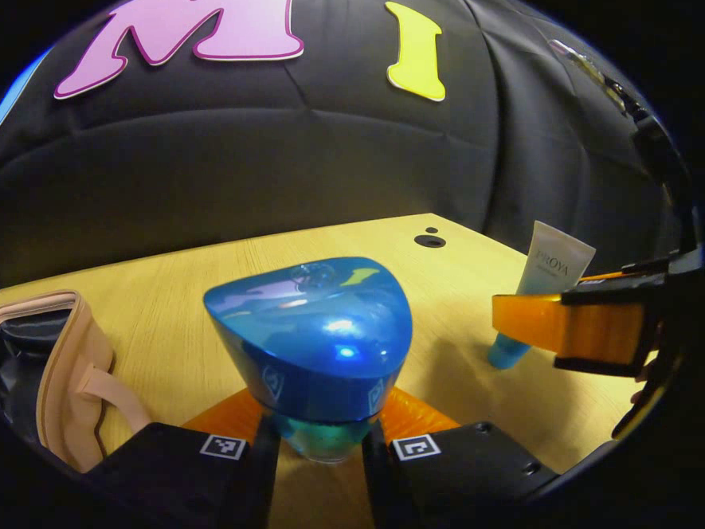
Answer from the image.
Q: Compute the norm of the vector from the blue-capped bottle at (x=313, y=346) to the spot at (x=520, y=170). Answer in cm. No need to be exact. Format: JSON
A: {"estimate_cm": 77}
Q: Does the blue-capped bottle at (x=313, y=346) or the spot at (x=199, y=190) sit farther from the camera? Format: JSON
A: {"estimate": "spot at (x=199, y=190)"}
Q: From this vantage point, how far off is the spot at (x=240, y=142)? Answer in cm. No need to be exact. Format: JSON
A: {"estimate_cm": 29}
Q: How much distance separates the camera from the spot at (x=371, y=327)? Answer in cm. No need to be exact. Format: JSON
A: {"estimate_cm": 7}
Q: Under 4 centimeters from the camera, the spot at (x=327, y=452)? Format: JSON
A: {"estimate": false}
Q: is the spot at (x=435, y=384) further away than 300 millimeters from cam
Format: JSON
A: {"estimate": false}
